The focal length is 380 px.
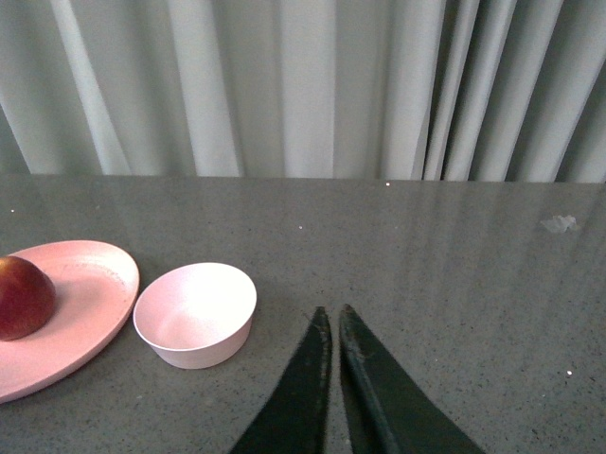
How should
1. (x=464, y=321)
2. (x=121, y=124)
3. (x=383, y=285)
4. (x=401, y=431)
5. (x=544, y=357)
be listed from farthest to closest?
(x=121, y=124), (x=383, y=285), (x=464, y=321), (x=544, y=357), (x=401, y=431)

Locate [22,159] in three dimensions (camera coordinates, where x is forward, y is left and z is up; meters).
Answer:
(0.746, 0.562, 0.144)

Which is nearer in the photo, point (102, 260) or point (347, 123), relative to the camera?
point (102, 260)

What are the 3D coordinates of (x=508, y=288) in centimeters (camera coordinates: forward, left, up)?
(45.9, -25.2, -7.1)

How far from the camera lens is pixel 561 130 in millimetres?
628

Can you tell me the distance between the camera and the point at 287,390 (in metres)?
0.069

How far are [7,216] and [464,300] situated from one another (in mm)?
703

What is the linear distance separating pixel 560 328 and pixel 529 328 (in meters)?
0.033

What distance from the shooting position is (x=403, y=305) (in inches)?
17.19

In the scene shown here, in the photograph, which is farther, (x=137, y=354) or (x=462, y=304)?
(x=462, y=304)

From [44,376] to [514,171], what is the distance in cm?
76.6

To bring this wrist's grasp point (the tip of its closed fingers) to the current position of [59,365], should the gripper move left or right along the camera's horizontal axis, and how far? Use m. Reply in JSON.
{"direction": "left", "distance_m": 0.227}

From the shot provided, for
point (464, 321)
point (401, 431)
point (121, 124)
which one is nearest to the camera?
point (401, 431)

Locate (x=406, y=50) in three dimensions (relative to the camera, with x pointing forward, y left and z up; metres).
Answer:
(0.572, -0.158, 0.277)

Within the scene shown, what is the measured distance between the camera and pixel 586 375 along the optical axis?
35.6 centimetres

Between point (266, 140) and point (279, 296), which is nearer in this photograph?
point (279, 296)

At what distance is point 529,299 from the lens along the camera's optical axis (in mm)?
445

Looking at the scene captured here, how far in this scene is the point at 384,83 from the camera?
62.9cm

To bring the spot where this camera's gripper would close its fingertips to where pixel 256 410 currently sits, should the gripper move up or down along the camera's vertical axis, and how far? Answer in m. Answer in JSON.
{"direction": "down", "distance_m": 0.134}

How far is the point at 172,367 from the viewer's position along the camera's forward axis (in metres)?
0.365

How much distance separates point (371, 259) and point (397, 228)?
0.094m

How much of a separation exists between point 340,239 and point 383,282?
0.106 metres

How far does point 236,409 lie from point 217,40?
1.771ft

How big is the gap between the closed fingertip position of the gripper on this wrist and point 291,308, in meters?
0.340

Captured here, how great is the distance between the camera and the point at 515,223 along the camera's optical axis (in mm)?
590

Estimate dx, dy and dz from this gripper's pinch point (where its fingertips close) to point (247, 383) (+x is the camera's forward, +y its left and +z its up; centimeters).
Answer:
(24.9, 6.0, -11.9)

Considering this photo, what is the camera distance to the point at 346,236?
21.90 inches
